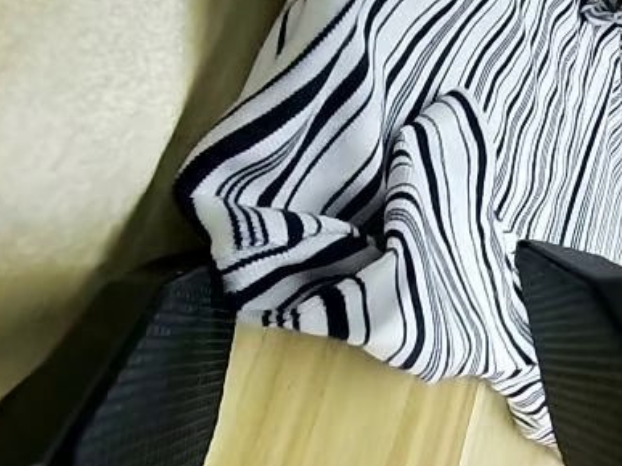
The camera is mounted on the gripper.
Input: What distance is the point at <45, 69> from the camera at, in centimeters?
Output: 7.9 centimeters
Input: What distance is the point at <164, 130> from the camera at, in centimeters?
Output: 9.2 centimeters
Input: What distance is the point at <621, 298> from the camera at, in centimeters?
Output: 6.3 centimeters
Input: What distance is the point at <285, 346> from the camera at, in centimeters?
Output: 11.5 centimeters
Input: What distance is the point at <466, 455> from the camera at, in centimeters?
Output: 19.4 centimeters
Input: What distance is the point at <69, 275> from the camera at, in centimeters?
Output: 8.4 centimeters
